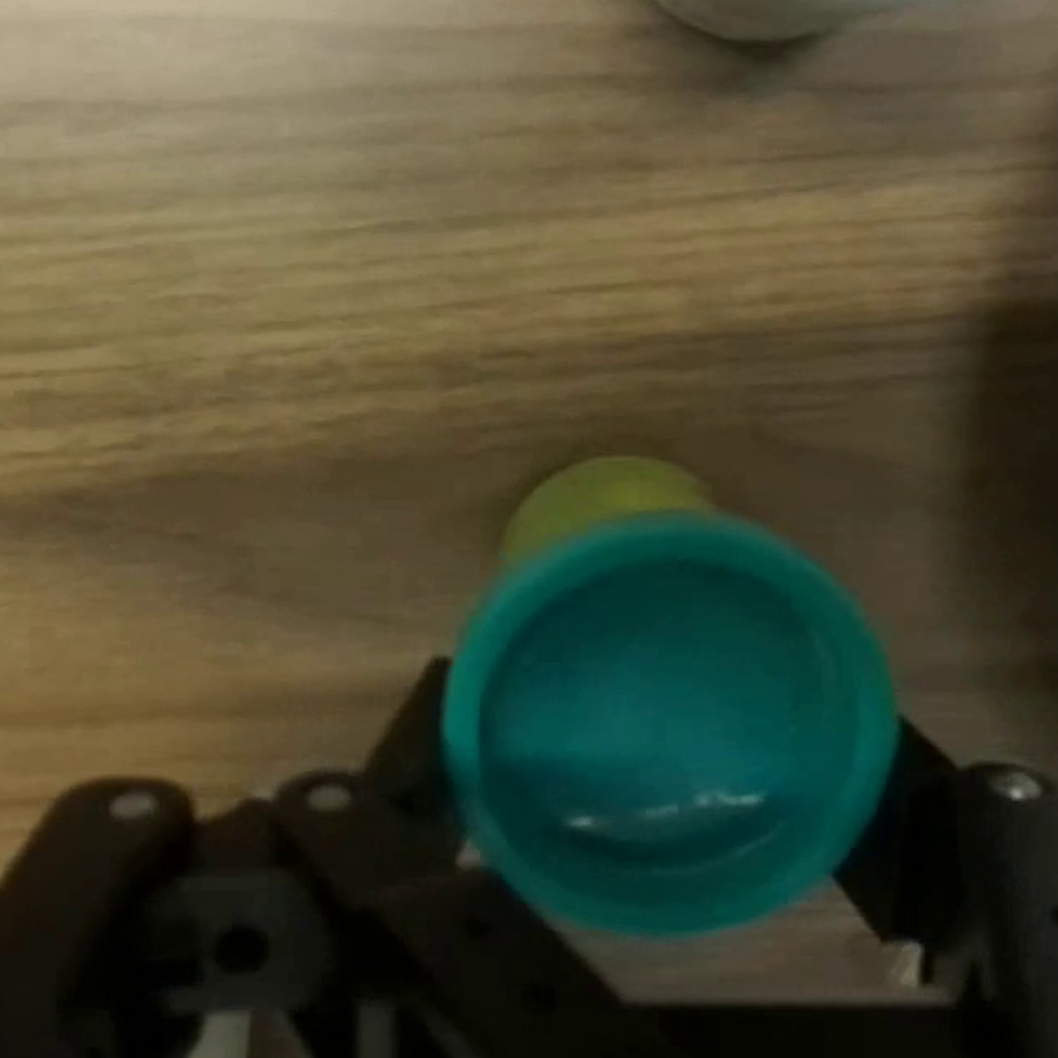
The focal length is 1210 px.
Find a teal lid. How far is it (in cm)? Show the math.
Position in the image: (669, 689)
Edge pixels: (618, 522), (719, 925)
Size in the image = sqrt((719 - 618)**2 + (925 - 522)**2) = 415 px
True size ~ 4.7 cm
Distance = focal length * true size / size in the image = 1210 * 4.7 / 415 = 13.7 cm
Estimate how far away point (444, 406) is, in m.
0.19
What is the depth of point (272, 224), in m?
0.18
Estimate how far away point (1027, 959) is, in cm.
9.1
